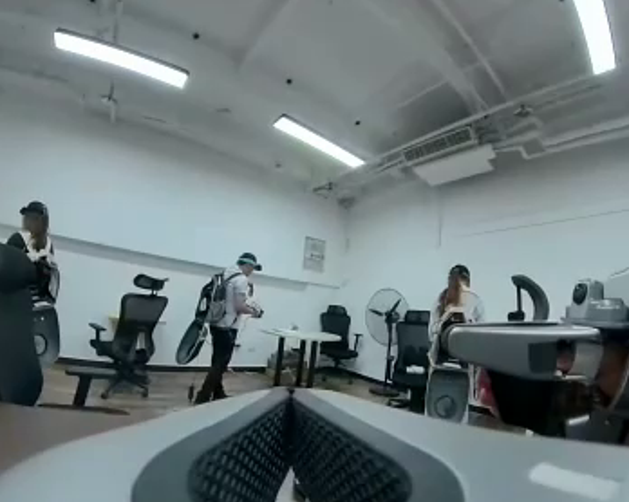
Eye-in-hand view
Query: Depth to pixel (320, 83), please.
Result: About 2.69 meters.
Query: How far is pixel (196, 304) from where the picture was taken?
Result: Approximately 3.14 meters.
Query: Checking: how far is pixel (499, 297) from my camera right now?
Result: It's about 2.68 meters away.
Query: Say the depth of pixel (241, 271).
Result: I'd estimate 2.46 meters.
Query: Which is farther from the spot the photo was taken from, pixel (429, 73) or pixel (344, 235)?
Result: It's pixel (344, 235).
